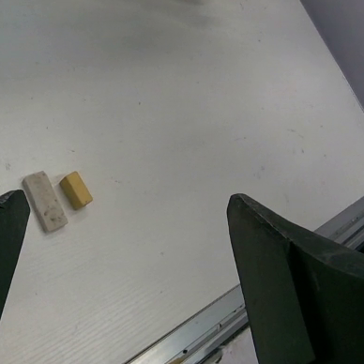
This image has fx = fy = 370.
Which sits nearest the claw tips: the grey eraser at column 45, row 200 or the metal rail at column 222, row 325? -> Closer one's the grey eraser.
